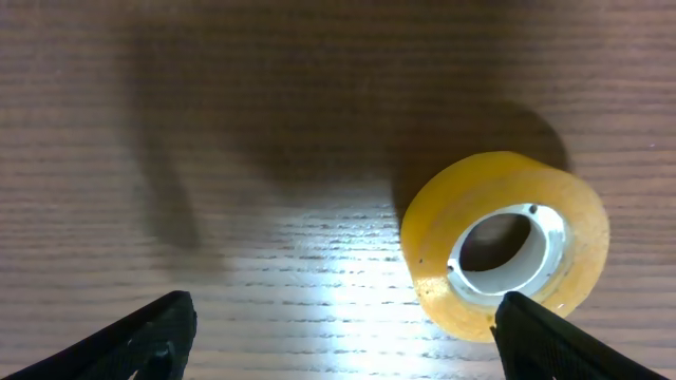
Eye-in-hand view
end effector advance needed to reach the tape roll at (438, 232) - 0.7 cm
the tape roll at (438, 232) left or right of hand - Right
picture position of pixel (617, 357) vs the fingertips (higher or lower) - Lower
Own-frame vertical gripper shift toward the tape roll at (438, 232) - Up
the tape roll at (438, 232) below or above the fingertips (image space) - Above
